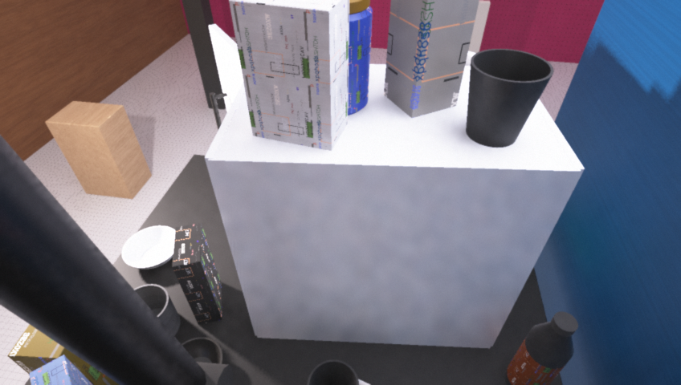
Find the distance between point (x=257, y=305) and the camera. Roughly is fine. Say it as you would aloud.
Sixty-five centimetres.
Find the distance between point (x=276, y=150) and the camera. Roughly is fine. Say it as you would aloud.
Forty-seven centimetres.
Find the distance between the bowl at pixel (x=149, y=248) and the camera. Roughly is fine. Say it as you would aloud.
Eighty-seven centimetres.
